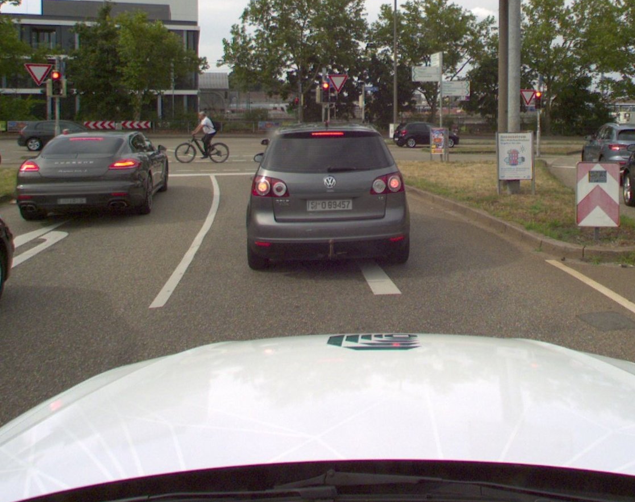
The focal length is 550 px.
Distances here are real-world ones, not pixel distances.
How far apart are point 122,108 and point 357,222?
40439mm

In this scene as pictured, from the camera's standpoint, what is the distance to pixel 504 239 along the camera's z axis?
7.14 meters

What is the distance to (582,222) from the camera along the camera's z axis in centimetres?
638

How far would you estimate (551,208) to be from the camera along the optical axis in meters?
8.09

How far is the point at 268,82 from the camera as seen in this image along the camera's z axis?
4174 centimetres

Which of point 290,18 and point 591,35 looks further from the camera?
point 591,35

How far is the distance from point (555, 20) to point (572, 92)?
7.02 metres

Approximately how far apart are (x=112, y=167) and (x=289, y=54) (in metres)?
37.0

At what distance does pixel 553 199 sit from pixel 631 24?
173ft

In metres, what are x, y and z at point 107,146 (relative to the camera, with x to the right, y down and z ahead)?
(-3.52, -1.76, 9.52)

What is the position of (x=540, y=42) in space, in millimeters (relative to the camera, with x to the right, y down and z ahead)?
(19911, -17925, 45036)

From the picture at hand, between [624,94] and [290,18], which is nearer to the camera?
[290,18]

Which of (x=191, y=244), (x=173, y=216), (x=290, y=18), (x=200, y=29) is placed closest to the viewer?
(x=191, y=244)

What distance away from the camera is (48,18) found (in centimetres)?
5546

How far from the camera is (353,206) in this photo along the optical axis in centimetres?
554

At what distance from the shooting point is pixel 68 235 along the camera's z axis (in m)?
8.29

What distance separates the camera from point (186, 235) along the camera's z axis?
8.08 metres

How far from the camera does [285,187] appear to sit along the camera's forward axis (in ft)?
18.3

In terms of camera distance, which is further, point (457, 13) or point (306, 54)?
point (457, 13)

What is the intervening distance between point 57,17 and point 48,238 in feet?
203

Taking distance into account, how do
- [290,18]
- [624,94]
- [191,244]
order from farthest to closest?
[624,94] → [290,18] → [191,244]

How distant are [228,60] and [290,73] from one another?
5.40 m

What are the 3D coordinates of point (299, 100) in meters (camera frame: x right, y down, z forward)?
(-1.37, -11.42, 41.95)
